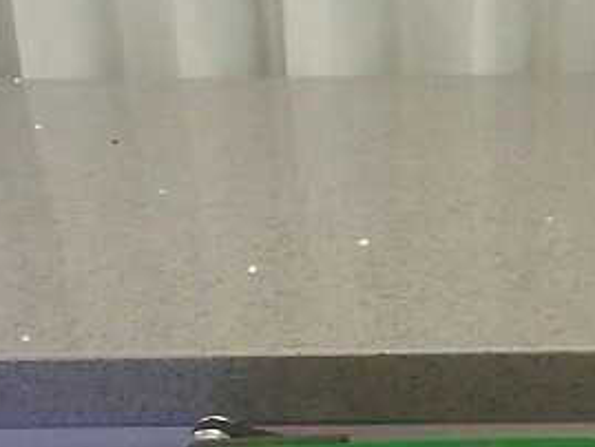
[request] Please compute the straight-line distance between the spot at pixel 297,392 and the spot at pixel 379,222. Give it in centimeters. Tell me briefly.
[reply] They're about 20.0 cm apart.
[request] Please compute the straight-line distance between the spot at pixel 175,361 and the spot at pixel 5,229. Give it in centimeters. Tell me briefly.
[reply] They're about 25.3 cm apart.
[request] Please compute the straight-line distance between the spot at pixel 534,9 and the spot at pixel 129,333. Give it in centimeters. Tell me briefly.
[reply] They're about 67.7 cm apart.
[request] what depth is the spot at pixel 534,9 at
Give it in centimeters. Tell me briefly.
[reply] 111.5 cm, roughly.
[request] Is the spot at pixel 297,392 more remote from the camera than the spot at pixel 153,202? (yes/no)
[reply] no
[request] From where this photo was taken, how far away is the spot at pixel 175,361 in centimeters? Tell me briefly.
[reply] Close to 56.6 cm.
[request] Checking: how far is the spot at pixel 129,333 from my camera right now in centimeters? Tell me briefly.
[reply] 59.5 cm or so.
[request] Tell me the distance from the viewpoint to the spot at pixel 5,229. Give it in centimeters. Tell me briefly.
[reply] Somewhere near 77.1 cm.
